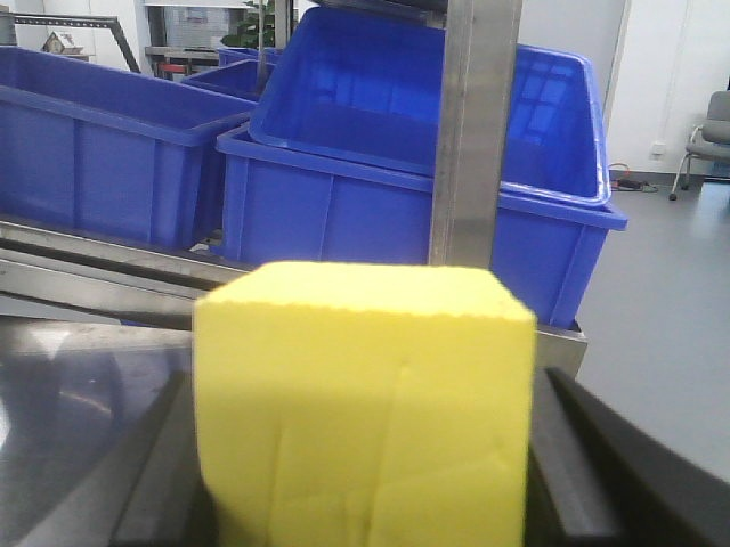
Query: Distance, the steel post at x=473, y=138 to the surface at x=355, y=390 (cm)? Answer in JSON.
Result: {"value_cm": 49.1}
Query: camera to the yellow foam block at x=365, y=399 distance pls
(in cm) Answer in JSON.
Result: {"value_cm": 7.9}
Query: How far from the camera would you say the steel post at x=473, y=138 is (cm)? Answer in JSON.
Result: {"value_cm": 54.0}
Query: How far away does the surface at x=337, y=226 sit from the point where this was shot (cm)? Answer in JSON.
Result: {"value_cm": 66.3}
Query: closest to cam between the surface at x=122, y=99 and the surface at x=697, y=470? Answer in JSON.
Result: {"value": "surface at x=697, y=470"}
